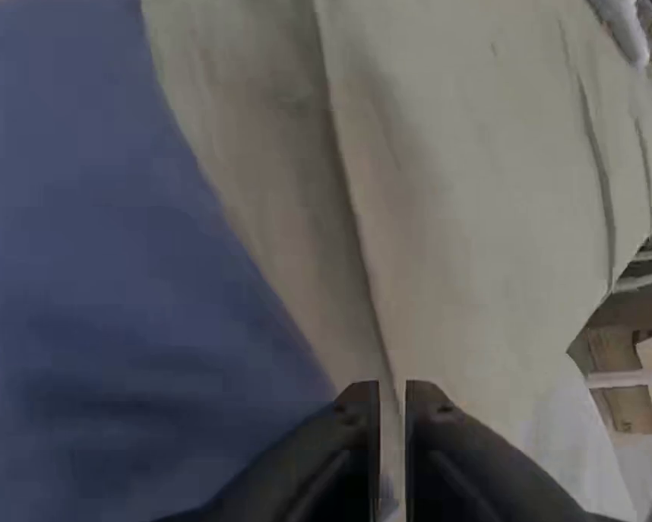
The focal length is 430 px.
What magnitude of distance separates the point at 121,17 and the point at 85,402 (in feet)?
0.406

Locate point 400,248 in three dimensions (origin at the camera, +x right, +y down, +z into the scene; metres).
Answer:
(0.030, -0.005, 0.171)

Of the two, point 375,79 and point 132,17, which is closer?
point 132,17

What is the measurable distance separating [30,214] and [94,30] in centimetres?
6.4

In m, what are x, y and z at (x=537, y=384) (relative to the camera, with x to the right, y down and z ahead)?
(0.110, 0.069, 0.207)

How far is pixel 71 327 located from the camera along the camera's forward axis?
0.113 m

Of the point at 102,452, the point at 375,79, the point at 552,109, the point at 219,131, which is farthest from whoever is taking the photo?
the point at 552,109

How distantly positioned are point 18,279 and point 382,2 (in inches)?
7.54

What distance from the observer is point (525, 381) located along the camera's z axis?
202 mm

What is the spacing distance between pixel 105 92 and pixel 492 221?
0.176 metres

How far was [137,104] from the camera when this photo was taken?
0.416 ft

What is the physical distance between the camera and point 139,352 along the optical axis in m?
0.123

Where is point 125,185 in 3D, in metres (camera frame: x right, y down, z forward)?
(-0.062, -0.021, 0.124)

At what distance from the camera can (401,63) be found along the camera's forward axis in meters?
0.184

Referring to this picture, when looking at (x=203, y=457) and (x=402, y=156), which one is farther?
(x=402, y=156)

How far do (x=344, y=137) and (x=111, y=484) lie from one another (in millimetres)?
147

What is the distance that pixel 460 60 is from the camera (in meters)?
0.206

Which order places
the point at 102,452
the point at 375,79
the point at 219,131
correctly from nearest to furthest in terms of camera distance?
the point at 102,452
the point at 219,131
the point at 375,79

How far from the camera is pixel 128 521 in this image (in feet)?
0.373

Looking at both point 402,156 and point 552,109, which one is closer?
point 402,156

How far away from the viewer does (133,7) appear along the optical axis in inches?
4.98

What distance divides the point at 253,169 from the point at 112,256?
5.5 cm

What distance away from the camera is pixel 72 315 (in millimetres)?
114
